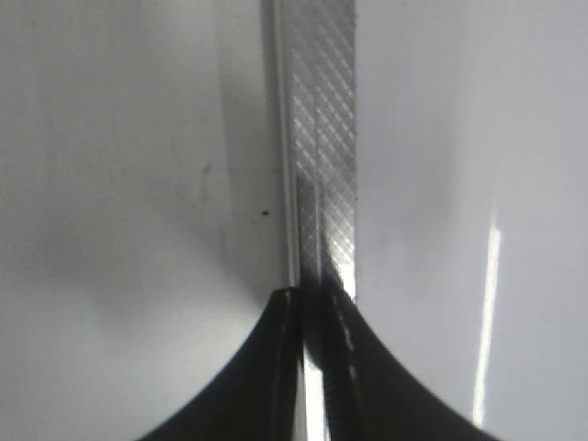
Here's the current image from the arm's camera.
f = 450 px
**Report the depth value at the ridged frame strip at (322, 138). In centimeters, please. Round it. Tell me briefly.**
10 centimeters or so.

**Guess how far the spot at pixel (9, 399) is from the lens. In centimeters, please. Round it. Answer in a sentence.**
The camera is 12 centimeters from the spot at pixel (9, 399).

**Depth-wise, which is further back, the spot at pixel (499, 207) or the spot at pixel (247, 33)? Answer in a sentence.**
The farther one is the spot at pixel (499, 207).

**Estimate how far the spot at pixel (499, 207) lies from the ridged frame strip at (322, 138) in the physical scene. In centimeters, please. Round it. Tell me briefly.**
Close to 6 centimeters.

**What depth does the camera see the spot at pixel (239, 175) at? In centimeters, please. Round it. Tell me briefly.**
Depth: 11 centimeters.

